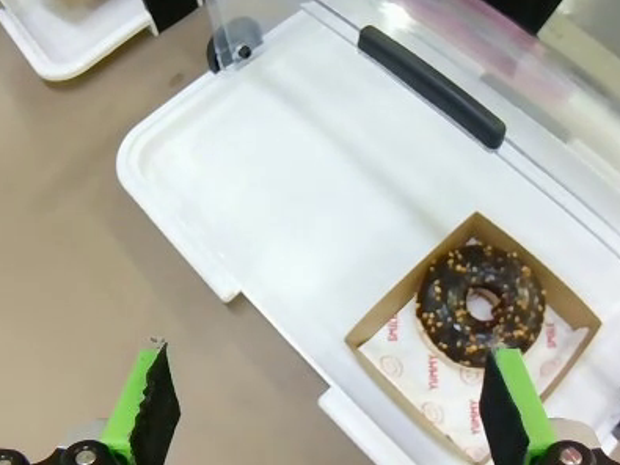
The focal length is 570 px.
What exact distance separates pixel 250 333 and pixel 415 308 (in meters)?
0.126

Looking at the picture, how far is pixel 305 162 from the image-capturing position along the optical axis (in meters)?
0.479

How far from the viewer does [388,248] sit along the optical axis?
44.3 cm

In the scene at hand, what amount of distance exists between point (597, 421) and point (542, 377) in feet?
0.175

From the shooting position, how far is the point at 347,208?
0.459 m

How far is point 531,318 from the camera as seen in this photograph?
0.379 metres

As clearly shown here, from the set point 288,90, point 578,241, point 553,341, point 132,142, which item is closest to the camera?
point 553,341

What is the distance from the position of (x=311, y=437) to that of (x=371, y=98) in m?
0.295

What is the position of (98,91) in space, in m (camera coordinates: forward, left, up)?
(0.534, 0.214, 0.140)

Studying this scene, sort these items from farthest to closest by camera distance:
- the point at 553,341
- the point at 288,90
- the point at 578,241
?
the point at 288,90
the point at 578,241
the point at 553,341

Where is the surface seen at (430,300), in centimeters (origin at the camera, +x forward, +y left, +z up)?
(39.1, -8.5, -4.8)

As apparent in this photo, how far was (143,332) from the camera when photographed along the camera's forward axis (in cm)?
43.4

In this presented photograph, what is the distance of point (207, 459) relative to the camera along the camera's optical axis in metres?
0.392

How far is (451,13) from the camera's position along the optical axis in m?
0.318

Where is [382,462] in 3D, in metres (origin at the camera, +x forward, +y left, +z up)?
(0.361, -0.048, -0.155)

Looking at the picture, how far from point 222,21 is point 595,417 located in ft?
1.368

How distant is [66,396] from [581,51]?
174.0cm

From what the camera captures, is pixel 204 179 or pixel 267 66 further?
pixel 267 66

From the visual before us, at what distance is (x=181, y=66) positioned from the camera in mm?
538

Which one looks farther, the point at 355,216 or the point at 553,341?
the point at 355,216

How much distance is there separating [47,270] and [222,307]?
0.536 feet

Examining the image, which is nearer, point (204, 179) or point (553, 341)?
point (553, 341)

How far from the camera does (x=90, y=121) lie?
1.707 ft
